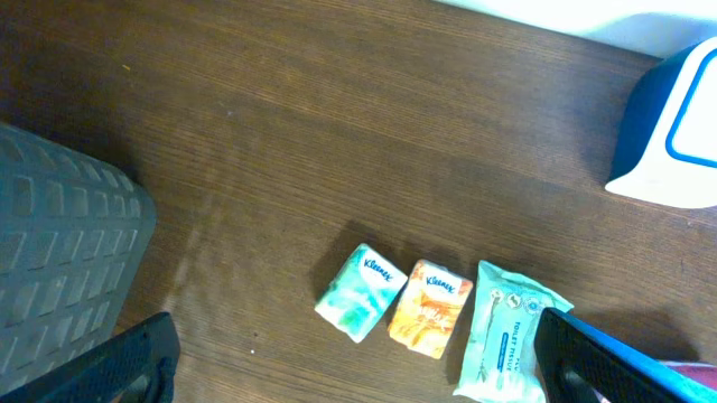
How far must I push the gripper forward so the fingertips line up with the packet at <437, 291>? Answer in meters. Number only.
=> 0.189
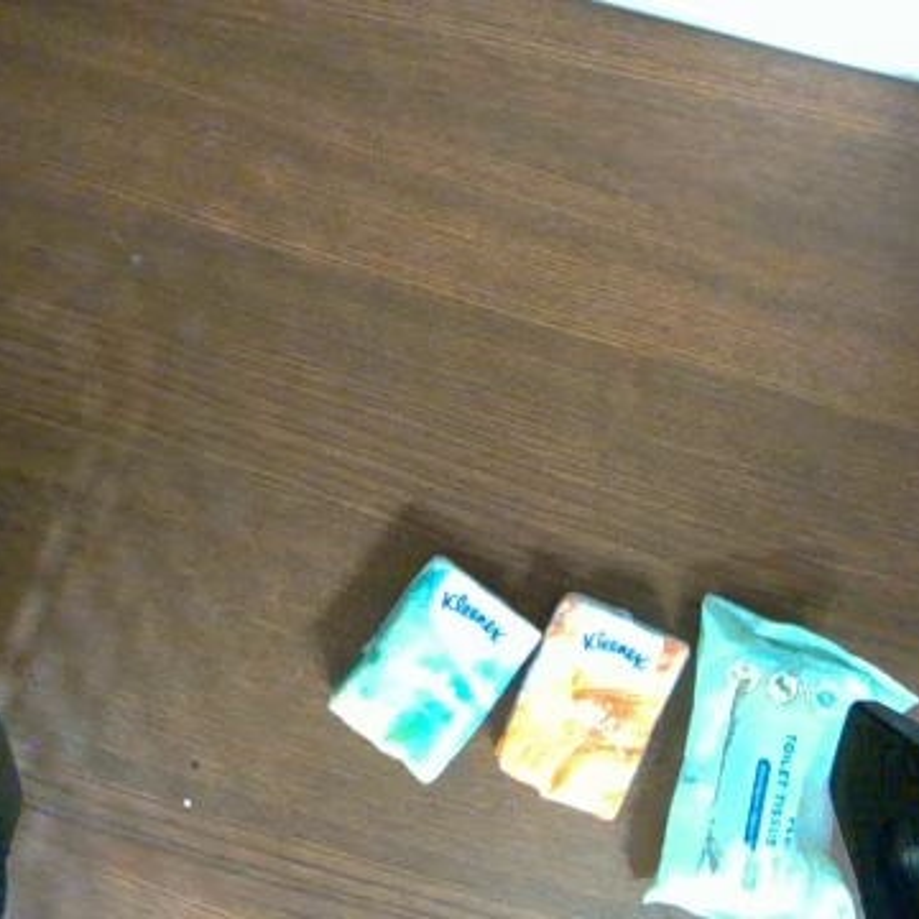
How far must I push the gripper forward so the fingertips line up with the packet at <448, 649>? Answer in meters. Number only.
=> 0.191
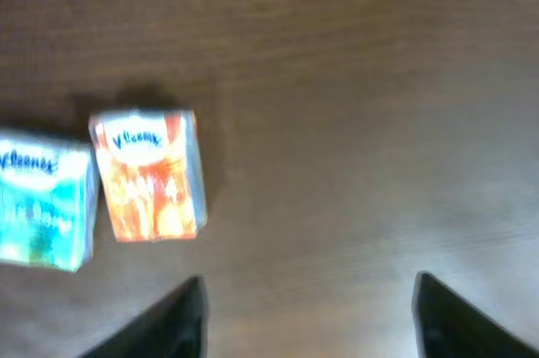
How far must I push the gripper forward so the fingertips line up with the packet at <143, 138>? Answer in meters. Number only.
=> 0.101
